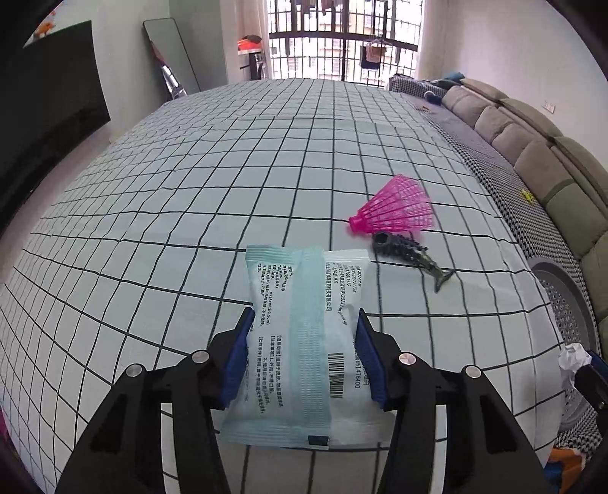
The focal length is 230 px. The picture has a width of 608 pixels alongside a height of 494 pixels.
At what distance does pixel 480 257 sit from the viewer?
18.6 centimetres

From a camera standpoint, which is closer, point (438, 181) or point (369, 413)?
point (369, 413)

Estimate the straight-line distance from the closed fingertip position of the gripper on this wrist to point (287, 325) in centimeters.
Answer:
3.5

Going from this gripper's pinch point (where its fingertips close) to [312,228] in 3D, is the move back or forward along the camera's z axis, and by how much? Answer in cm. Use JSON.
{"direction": "forward", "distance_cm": 7.8}

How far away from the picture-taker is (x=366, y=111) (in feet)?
1.460

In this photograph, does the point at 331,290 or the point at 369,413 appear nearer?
the point at 369,413

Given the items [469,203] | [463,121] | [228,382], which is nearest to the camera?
[228,382]

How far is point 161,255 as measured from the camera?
0.190 m

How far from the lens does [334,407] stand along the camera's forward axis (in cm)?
7.6

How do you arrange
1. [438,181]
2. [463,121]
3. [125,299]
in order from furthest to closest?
[463,121] → [438,181] → [125,299]

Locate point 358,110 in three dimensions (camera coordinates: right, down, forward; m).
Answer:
(0.121, -0.325, 0.445)

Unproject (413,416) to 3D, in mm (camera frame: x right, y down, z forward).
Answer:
(30, 44, 47)

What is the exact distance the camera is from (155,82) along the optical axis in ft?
4.090

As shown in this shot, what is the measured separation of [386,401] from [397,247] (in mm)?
140

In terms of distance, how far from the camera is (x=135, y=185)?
0.903ft

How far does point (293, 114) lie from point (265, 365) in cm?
46.8

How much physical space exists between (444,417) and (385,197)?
0.180 metres

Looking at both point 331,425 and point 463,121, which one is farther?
point 463,121

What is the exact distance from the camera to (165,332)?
14.5cm

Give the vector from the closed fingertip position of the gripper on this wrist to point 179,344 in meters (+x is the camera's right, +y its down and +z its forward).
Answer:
(-0.088, 0.029, 0.009)

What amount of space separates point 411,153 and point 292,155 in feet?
0.608

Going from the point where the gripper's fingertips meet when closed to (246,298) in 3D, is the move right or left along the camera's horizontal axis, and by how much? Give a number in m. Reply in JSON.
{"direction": "left", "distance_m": 0.042}

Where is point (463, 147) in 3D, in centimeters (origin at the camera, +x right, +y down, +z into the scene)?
(93.2, -62.8, 103.1)

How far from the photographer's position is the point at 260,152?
0.305 meters

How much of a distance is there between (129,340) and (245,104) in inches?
22.64

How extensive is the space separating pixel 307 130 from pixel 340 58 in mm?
3642

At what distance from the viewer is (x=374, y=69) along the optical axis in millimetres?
2324
